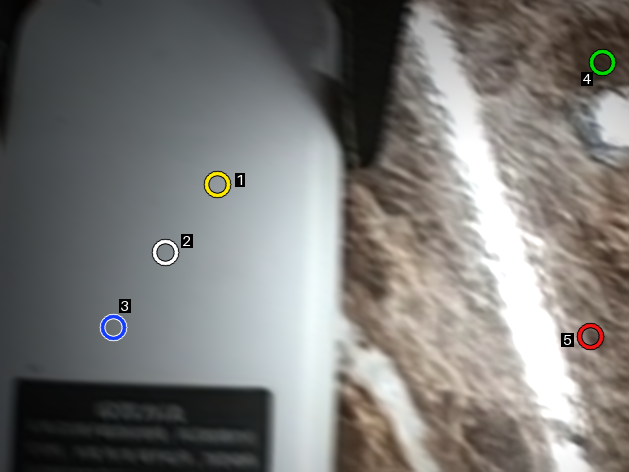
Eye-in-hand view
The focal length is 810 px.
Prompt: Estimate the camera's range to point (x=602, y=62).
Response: It's 14.1 centimeters away.

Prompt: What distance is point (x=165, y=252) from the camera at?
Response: Roughly 11.2 centimeters from the viewpoint.

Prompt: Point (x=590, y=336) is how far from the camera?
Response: 12.9 centimeters or so.

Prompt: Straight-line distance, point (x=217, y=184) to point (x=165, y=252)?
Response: Approximately 1.2 centimeters.

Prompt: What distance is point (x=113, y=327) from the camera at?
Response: That's 10.9 centimeters.

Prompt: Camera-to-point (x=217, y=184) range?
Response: Maybe 11.4 centimeters.

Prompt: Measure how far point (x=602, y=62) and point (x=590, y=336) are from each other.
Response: ~5.1 centimeters

